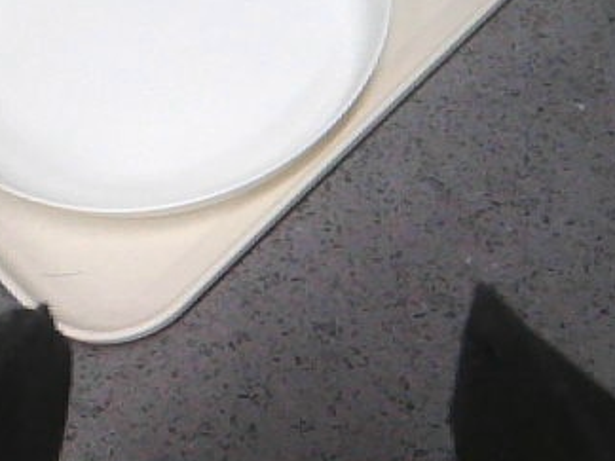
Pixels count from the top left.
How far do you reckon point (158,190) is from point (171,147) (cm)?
1.9 cm
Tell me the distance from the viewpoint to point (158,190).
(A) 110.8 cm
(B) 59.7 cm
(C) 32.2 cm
(C) 32.2 cm
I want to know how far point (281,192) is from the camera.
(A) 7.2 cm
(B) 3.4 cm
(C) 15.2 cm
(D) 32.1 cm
(D) 32.1 cm
